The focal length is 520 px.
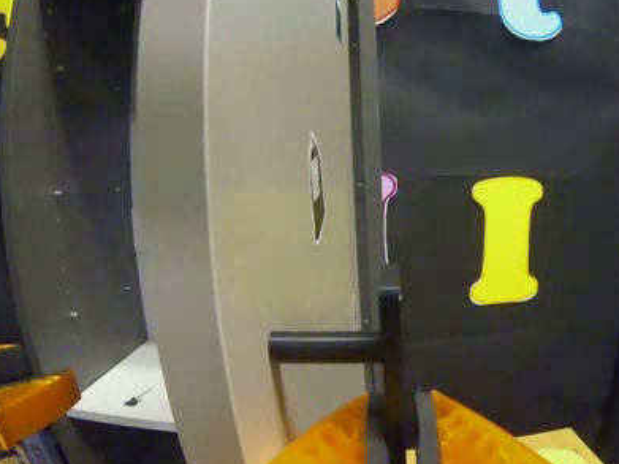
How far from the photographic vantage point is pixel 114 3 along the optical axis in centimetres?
65.0

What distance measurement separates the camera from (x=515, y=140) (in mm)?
954

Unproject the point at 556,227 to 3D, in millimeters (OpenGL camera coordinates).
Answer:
(516, 1, -979)

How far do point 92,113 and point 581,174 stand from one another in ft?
3.083

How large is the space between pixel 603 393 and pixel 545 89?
0.841 meters

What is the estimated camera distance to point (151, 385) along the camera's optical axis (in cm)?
60.6

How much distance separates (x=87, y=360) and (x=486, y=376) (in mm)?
810

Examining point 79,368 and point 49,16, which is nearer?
point 49,16

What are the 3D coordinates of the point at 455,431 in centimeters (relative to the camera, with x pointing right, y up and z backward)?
(3.2, -5.5, -10.9)

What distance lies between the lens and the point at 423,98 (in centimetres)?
93.9

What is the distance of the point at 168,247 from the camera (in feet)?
0.355

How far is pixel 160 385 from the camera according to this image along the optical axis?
60.8cm

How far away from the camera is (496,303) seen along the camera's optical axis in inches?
39.46

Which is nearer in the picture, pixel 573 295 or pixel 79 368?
pixel 79 368

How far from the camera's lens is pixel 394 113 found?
0.941 m

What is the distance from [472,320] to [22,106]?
913mm

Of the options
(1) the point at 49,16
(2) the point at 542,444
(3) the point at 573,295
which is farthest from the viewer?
(3) the point at 573,295
